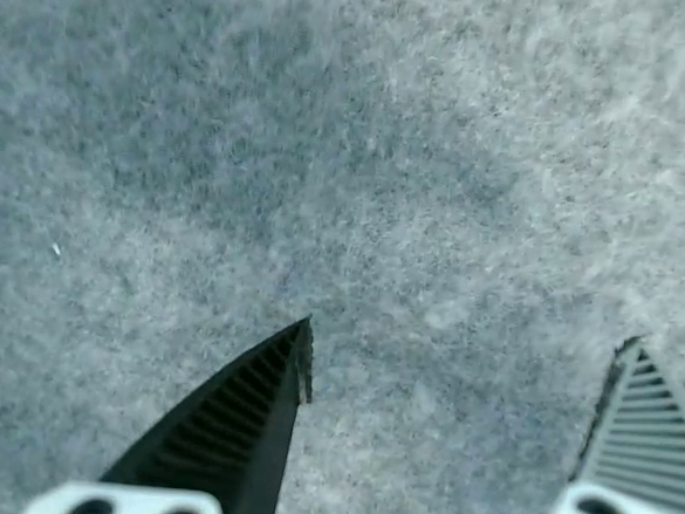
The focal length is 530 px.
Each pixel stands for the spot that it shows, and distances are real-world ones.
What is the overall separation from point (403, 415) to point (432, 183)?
0.07 m

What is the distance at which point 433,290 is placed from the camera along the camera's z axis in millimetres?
170

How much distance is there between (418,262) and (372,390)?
0.04m

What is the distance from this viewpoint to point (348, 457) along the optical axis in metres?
0.17

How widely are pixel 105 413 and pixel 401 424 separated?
0.11 metres

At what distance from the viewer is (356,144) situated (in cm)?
17.9

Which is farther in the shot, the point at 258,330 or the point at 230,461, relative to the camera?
the point at 258,330

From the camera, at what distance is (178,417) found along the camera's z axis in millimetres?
94

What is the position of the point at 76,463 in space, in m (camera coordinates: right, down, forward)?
(-0.097, 0.075, 0.192)

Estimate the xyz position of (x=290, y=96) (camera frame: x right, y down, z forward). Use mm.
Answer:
(-18, -56, 186)

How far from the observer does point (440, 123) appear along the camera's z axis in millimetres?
174

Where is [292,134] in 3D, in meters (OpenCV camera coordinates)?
(-0.017, -0.043, 0.185)

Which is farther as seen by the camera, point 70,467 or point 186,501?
point 70,467

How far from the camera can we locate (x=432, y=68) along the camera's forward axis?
0.577 ft

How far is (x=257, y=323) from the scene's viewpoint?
18.1 cm

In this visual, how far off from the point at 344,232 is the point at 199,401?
9.1 cm

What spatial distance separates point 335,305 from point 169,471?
0.324 ft

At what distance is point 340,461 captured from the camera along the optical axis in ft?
0.56

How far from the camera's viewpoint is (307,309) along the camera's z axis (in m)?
0.18

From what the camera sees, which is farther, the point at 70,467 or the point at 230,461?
the point at 70,467
